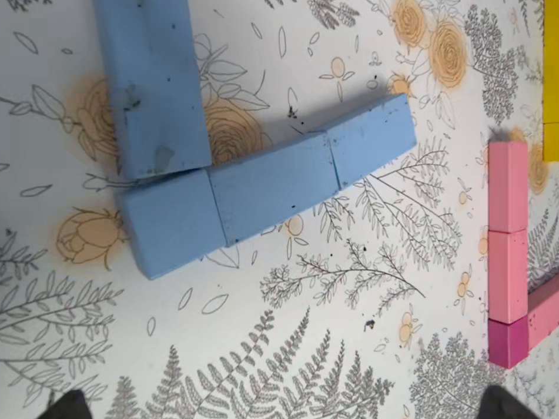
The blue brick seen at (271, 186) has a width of 2.8 centimeters.
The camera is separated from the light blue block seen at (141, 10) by 12.9 centimeters.
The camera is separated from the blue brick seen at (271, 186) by 16.1 centimeters.
